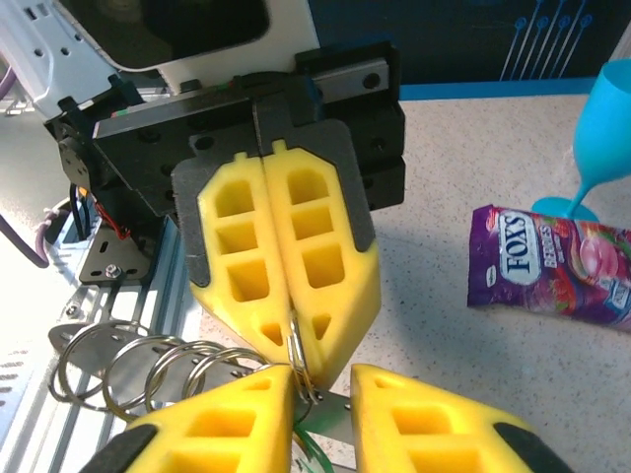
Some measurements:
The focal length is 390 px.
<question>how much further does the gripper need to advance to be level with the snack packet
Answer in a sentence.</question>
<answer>Only counting the approach direction, the snack packet is forward of the fingertip plane by 25 centimetres.</answer>
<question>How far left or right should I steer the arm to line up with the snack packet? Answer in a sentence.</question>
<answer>The sideways correction needed to align the end effector with the snack packet is 20 centimetres to the right.</answer>
